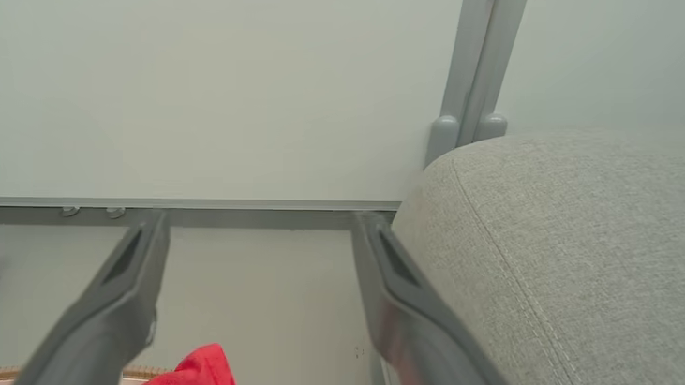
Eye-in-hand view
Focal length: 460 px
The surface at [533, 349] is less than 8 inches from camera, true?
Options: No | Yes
No
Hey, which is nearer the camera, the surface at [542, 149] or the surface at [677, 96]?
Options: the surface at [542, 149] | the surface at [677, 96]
the surface at [542, 149]
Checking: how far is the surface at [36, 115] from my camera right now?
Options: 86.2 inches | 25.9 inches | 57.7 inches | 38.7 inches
25.9 inches
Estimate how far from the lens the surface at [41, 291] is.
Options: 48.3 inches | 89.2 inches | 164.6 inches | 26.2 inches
26.2 inches
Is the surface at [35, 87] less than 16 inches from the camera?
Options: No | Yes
No
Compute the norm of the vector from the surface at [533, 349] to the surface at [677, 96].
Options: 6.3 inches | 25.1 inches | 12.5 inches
25.1 inches
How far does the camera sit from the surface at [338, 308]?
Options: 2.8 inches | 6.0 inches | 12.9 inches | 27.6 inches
27.6 inches
